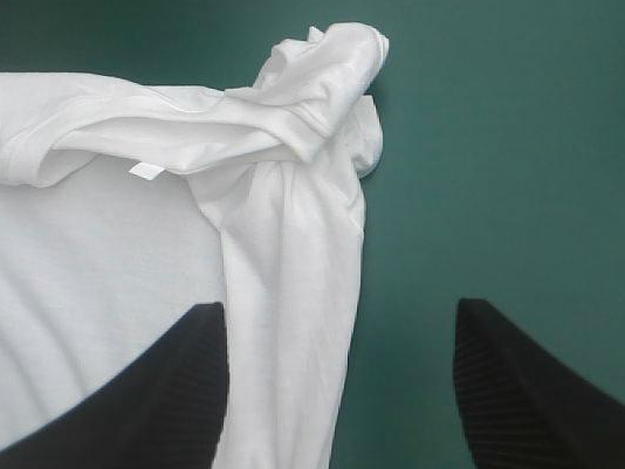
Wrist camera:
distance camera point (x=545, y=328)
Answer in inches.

14.2

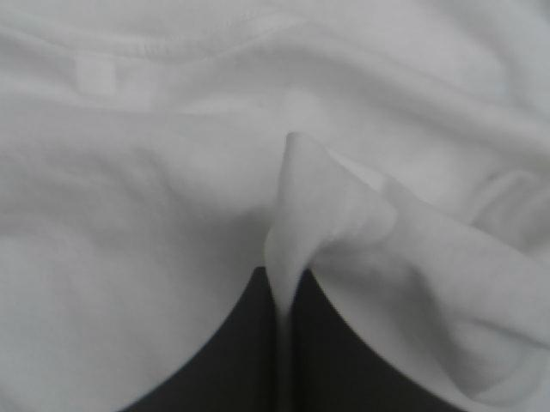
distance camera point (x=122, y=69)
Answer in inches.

6.6

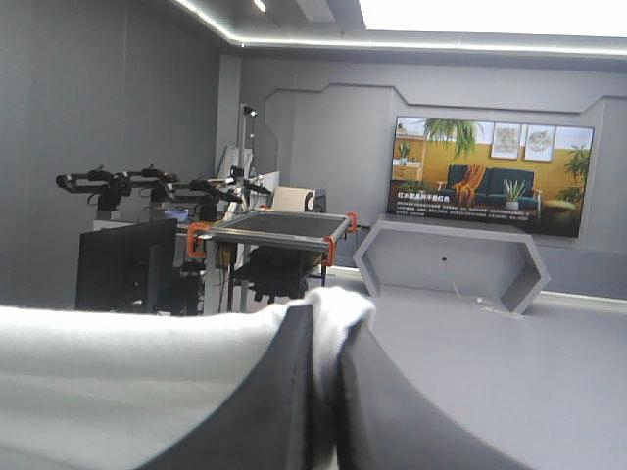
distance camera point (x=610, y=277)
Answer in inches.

134.9

